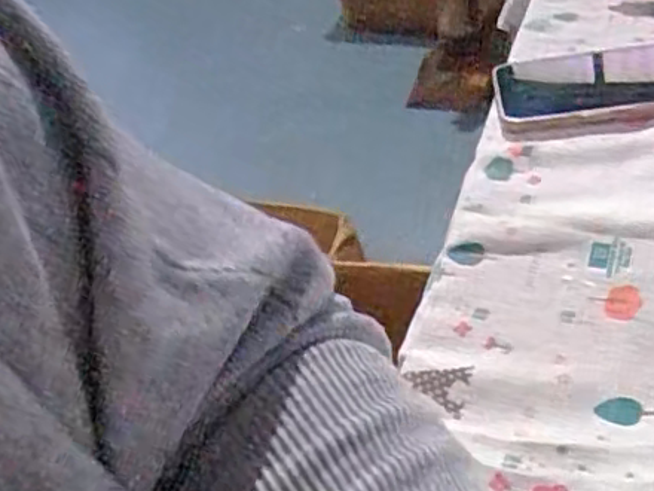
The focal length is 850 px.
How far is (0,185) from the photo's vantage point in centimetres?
22.0

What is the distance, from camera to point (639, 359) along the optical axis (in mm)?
355

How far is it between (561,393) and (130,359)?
18.4 cm

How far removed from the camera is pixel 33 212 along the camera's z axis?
23.1cm

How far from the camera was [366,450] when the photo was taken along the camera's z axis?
262 mm

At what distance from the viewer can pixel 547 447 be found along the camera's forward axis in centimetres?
33.0

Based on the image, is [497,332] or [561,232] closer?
[497,332]

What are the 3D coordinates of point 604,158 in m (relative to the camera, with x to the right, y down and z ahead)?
(0.159, -0.050, 0.471)

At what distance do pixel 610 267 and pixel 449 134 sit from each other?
1.65 metres

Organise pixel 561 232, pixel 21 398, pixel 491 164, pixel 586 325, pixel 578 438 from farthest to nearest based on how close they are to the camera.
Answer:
pixel 491 164 > pixel 561 232 > pixel 586 325 > pixel 578 438 > pixel 21 398

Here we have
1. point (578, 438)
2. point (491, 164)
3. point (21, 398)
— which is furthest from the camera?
point (491, 164)

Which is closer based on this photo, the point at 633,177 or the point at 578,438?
the point at 578,438

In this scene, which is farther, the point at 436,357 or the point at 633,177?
the point at 633,177

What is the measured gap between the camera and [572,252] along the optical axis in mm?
417

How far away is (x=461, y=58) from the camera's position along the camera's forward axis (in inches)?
83.82

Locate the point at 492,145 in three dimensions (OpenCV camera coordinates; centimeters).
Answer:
(10.0, -6.1, 50.5)

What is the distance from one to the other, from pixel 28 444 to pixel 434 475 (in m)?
0.11

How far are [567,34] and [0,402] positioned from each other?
1.628 feet

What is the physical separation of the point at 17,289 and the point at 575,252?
10.91 inches

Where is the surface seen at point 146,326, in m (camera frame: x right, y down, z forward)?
(-0.050, 0.023, 0.255)

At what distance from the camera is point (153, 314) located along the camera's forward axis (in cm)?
25.8

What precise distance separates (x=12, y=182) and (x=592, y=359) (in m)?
0.24

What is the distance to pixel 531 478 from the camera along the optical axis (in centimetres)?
32.1
